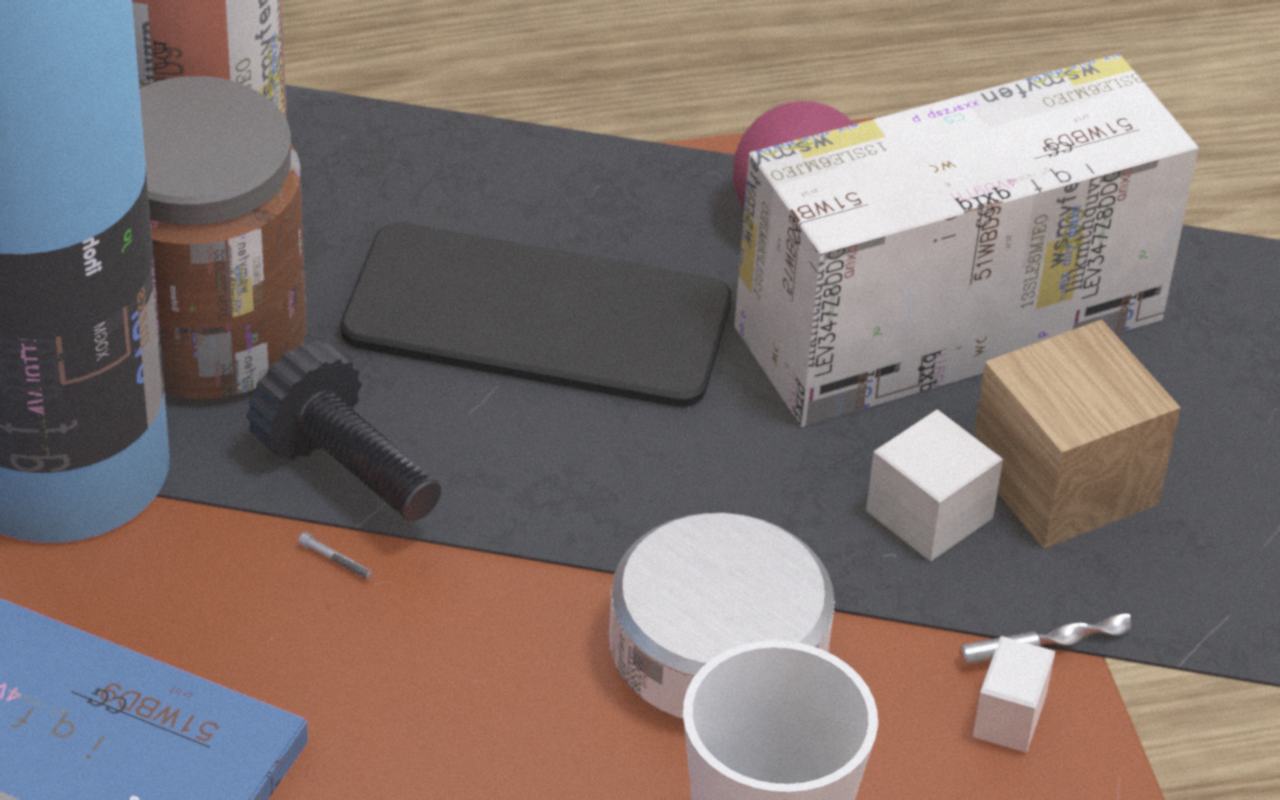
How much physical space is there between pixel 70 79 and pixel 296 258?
210 millimetres

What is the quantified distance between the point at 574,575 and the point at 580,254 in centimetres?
17.6

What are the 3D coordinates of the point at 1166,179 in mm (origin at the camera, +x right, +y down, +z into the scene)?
(216, -91, 1381)

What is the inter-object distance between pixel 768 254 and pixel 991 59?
4.125ft

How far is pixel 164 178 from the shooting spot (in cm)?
131.5

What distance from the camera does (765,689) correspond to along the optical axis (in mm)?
1202

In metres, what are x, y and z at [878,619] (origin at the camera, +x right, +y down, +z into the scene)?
(0.094, 0.086, 1.321)

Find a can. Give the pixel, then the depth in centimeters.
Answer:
(711, 600), 127.5 centimeters

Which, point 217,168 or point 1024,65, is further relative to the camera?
point 1024,65

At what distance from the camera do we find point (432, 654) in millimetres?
1299

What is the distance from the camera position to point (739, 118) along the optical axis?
2.531m

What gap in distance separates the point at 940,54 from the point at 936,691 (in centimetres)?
135.8

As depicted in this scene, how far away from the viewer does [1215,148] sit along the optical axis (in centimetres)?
253.0

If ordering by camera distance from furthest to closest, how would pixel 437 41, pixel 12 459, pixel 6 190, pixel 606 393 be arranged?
1. pixel 437 41
2. pixel 606 393
3. pixel 12 459
4. pixel 6 190

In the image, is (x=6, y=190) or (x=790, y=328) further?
(x=790, y=328)

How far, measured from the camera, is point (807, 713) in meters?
1.205

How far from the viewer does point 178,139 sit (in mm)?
1332

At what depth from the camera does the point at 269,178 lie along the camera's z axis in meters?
1.322

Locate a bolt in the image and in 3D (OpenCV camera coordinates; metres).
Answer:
(333, 555), at (-0.121, 0.061, 1.327)
